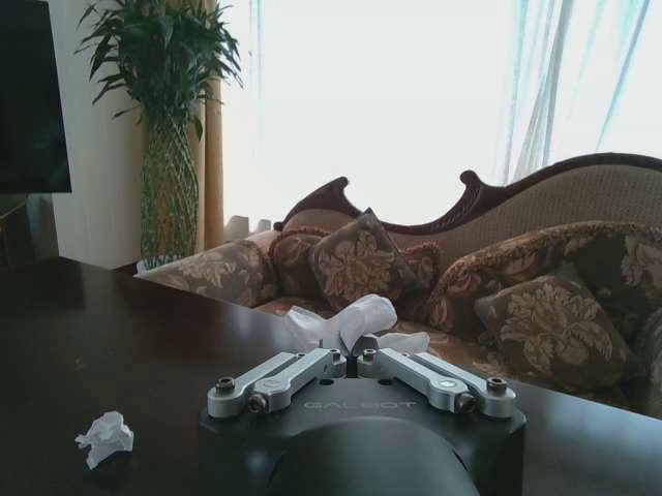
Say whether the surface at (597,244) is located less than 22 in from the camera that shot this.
nope
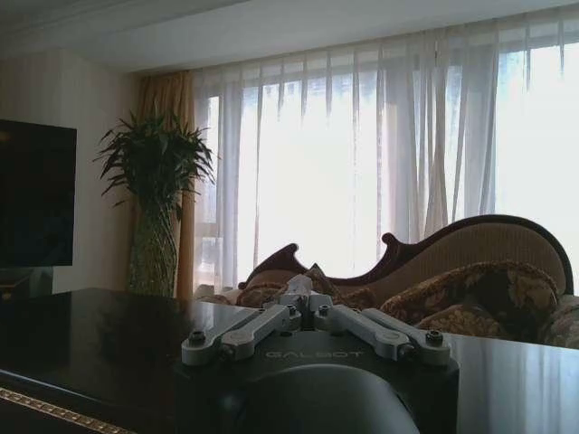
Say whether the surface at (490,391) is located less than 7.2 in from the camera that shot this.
nope
